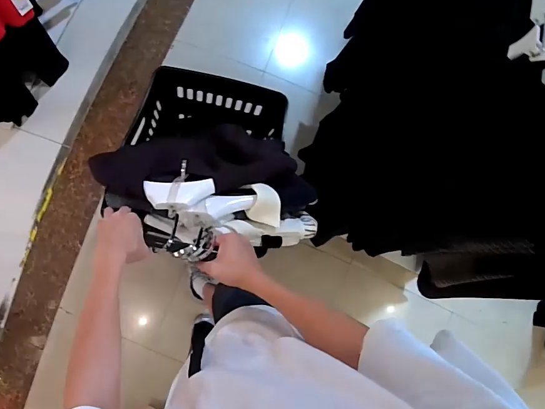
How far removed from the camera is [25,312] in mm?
1228

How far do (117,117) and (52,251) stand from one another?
0.58 m

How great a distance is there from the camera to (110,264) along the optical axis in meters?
0.48

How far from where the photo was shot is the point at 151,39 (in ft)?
4.80

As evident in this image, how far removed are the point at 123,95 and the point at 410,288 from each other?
1399 mm

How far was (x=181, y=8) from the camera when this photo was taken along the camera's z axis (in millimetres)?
1484

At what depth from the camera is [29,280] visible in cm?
124.6

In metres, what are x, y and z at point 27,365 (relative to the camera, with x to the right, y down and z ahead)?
(-0.943, 0.637, 1.194)

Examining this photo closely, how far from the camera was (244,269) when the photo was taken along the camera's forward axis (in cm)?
57.8

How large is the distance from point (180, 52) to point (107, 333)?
132.2 centimetres

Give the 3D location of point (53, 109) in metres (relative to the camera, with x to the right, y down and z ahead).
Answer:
(-0.847, -0.403, 1.324)

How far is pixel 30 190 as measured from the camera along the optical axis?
49.60 inches

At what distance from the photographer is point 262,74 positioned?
1.50 meters

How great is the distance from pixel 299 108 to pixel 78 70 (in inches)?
35.55

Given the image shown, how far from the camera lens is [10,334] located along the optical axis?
46.38 inches

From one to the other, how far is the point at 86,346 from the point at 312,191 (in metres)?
0.57

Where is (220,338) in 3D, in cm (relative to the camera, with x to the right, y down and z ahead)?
(-7.9, 21.3, 58.6)
